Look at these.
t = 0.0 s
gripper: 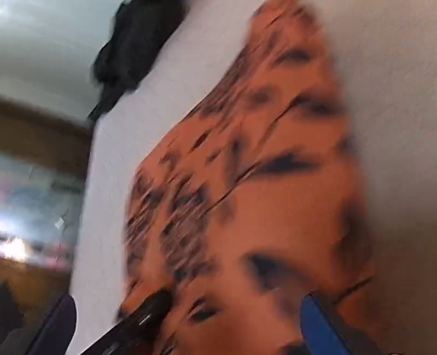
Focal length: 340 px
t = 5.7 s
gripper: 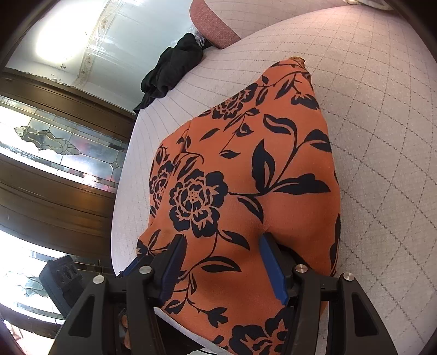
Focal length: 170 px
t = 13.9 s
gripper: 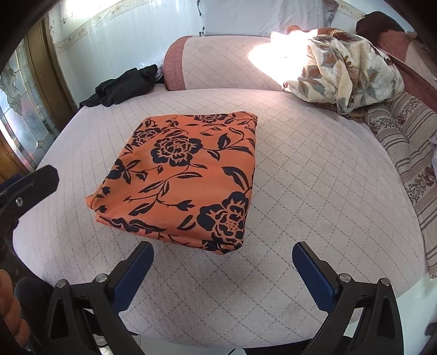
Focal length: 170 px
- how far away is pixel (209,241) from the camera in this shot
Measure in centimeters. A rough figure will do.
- 18 cm
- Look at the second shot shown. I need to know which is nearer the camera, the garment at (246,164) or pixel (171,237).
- the garment at (246,164)
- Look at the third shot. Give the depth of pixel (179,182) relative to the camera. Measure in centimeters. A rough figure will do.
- 22 cm
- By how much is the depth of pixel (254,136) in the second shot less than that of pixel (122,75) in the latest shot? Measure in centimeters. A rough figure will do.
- 34 cm
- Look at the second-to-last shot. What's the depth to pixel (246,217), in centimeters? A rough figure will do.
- 13 cm
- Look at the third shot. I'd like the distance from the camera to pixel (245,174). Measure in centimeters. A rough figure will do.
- 22 cm
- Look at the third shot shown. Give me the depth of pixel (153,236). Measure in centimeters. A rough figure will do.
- 19 cm
